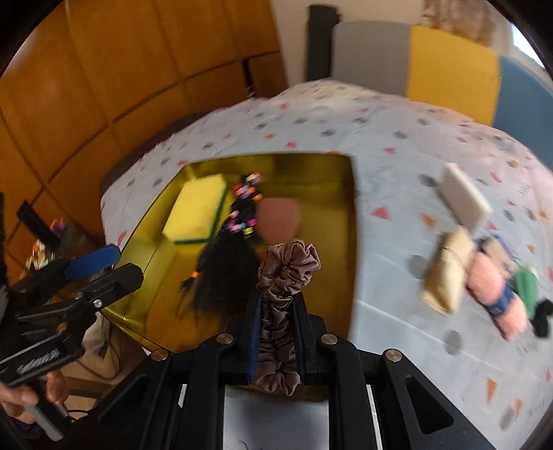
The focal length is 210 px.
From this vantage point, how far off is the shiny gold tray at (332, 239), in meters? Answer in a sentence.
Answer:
The shiny gold tray at (332, 239) appears at a camera distance of 0.244 m.
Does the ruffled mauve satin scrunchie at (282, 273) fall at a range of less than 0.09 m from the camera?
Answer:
No
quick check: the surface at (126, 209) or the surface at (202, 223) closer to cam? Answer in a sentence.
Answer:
Comparing the surface at (126, 209) with the surface at (202, 223), the nearer to the camera is the surface at (202, 223).
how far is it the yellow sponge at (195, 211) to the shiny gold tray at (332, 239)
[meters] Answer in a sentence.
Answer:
The direct distance between the yellow sponge at (195, 211) and the shiny gold tray at (332, 239) works out to 0.181 m.
